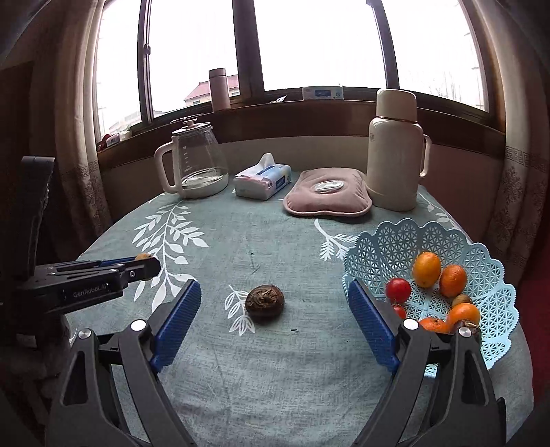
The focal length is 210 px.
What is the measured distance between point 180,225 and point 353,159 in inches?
20.96

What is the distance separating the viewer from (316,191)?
41.7 cm

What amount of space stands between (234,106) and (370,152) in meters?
0.566

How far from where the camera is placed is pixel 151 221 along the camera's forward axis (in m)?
0.429

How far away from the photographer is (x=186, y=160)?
51.6 centimetres

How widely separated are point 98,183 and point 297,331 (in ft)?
3.686

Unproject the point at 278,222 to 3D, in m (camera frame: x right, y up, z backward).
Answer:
(0.010, 0.006, -0.377)

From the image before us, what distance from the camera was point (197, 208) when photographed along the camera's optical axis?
1.518 ft

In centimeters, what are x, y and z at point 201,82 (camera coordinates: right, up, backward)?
(-31.0, 62.1, -72.6)

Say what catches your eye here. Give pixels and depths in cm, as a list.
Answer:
- pale blue lattice basket [406,240]: 24.2 cm

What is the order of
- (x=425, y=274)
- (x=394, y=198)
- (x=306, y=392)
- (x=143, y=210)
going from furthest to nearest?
(x=143, y=210) > (x=394, y=198) > (x=425, y=274) > (x=306, y=392)

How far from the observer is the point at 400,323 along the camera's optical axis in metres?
0.068

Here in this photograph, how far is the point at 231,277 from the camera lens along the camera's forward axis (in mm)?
272

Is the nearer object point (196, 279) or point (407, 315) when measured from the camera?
point (407, 315)

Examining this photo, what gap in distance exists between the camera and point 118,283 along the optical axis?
110mm

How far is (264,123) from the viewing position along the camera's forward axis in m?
0.619

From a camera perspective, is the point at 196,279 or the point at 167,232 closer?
the point at 196,279

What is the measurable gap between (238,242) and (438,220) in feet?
1.243
